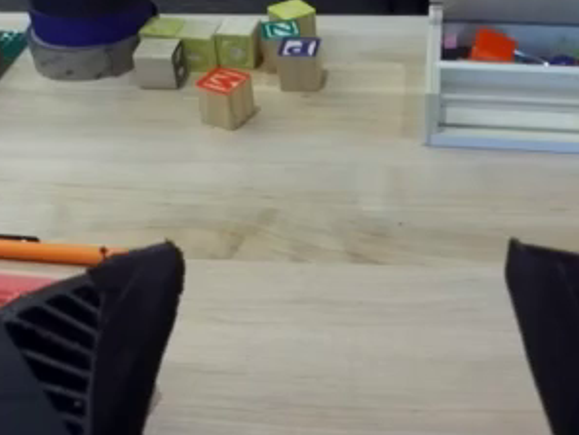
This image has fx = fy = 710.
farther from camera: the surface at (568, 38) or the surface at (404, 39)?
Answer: The surface at (404, 39) is more distant.
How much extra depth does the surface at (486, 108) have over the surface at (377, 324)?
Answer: by 11.3 cm
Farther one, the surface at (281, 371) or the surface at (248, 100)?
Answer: The surface at (248, 100) is further.
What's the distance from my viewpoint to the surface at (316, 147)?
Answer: I'd estimate 48.6 cm.
